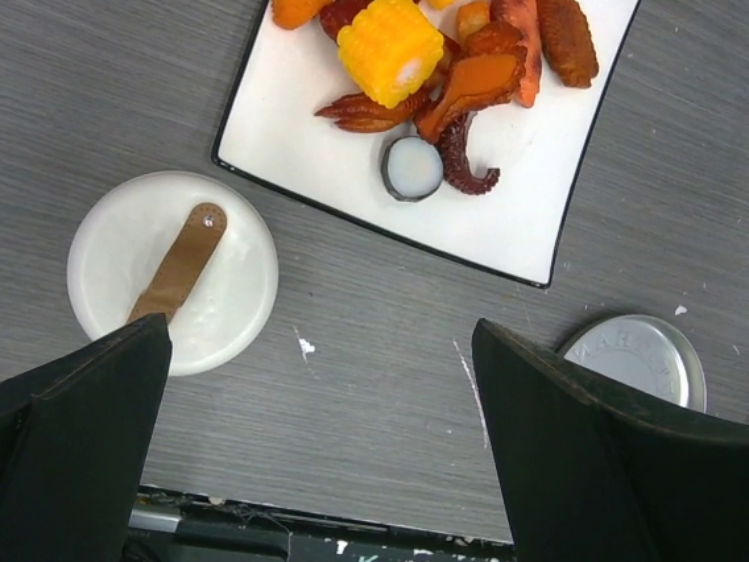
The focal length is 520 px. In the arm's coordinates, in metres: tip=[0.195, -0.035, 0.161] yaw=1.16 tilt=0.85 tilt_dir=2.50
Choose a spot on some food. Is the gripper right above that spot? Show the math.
Food: pixel (396, 46)
Going straight down, the gripper lands at: (259, 285)
Error right in the image ≈ 0.059 m
Error up in the image ≈ 0.115 m
Image right, in the arm's axes = (cos(yaw), sin(yaw)) = (cos(1.16), sin(1.16)) = (0.399, 0.917)
Image up, in the arm's axes = (-sin(yaw), cos(yaw)) = (-0.917, 0.399)
Move = error right * image right + error up * image up = 0.059 * (0.399, 0.917) + 0.115 * (-0.917, 0.399) = (-0.082, 0.100) m
Target = tip + move = (0.195, -0.035) + (-0.082, 0.100) = (0.113, 0.065) m
Length of the move = sqrt((-0.082)^2 + 0.100^2) = 0.129 m
Lined up (within 0.02 m)? 0.129 >= 0.02, so no
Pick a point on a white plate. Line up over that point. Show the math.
White plate: pixel (302, 96)
Going straight down, the gripper lands at: (259, 285)
Error right in the image ≈ 0.024 m
Error up in the image ≈ 0.101 m
Image right, in the arm's axes = (cos(yaw), sin(yaw)) = (cos(1.16), sin(1.16)) = (0.399, 0.917)
Image up, in the arm's axes = (-sin(yaw), cos(yaw)) = (-0.917, 0.399)
Move = error right * image right + error up * image up = 0.024 * (0.399, 0.917) + 0.101 * (-0.917, 0.399) = (-0.083, 0.062) m
Target = tip + move = (0.195, -0.035) + (-0.083, 0.062) = (0.112, 0.027) m
Length of the move = sqrt((-0.083)^2 + 0.062^2) = 0.104 m
Lined up before moving (within 0.02 m)? 0.104 >= 0.02, so no
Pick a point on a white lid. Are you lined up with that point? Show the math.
White lid: pixel (228, 293)
Going straight down, the gripper lands at: (259, 285)
Error right in the image ≈ -0.015 m
Error up in the image ≈ -0.005 m
Image right, in the arm's axes = (cos(yaw), sin(yaw)) = (cos(1.16), sin(1.16)) = (0.399, 0.917)
Image up, in the arm's axes = (-sin(yaw), cos(yaw)) = (-0.917, 0.399)
Move = error right * image right + error up * image up = -0.015 * (0.399, 0.917) + (-0.005) * (-0.917, 0.399) = (-0.001, -0.016) m
Target = tip + move = (0.195, -0.035) + (-0.001, -0.016) = (0.194, -0.051) m
Length of the move = sqrt((-0.001)^2 + (-0.016)^2) = 0.016 m
Lined up (within 0.02 m)? 0.016 < 0.02, so yes
